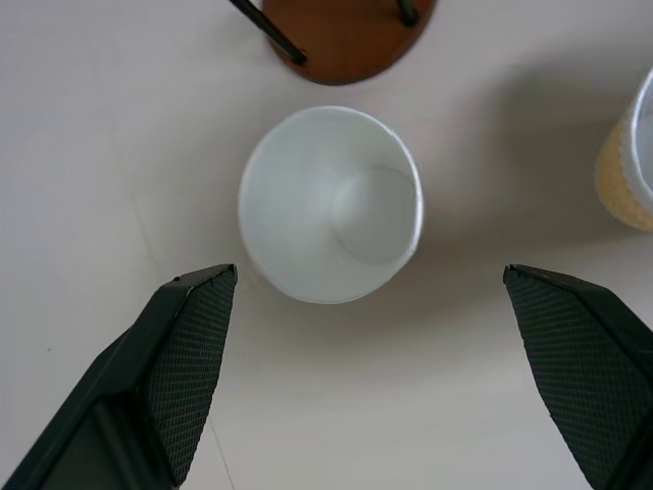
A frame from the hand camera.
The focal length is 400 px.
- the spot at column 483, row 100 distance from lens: 21 cm
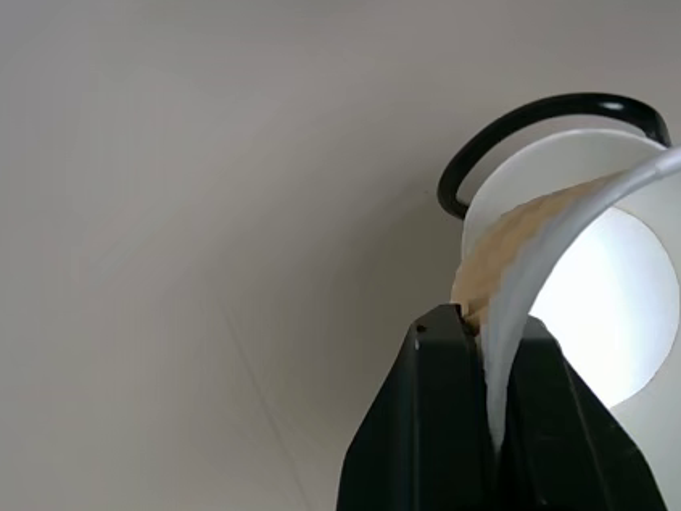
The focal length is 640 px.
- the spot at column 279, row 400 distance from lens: 34 cm
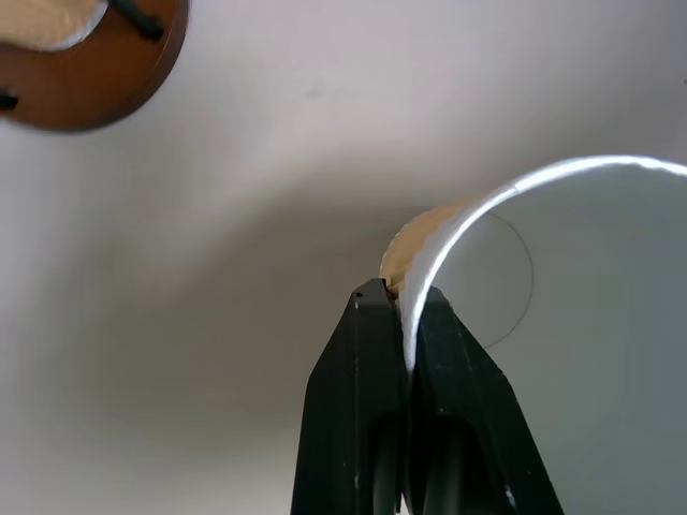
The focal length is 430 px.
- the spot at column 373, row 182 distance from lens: 17 cm
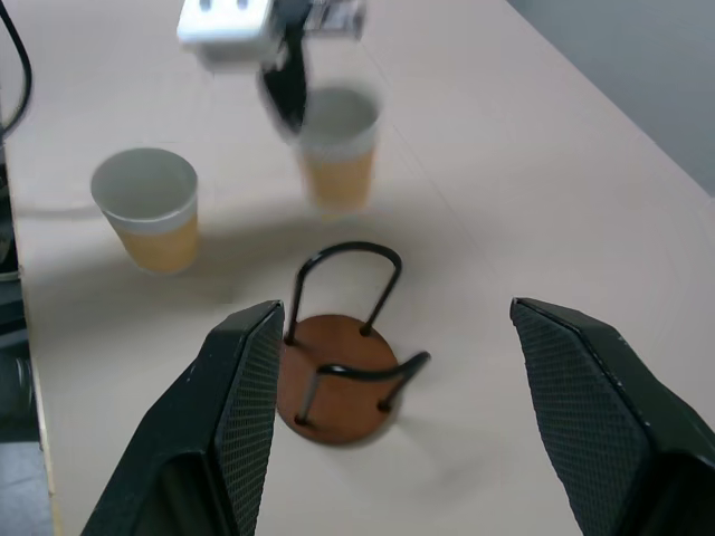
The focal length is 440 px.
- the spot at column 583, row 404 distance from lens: 7 cm
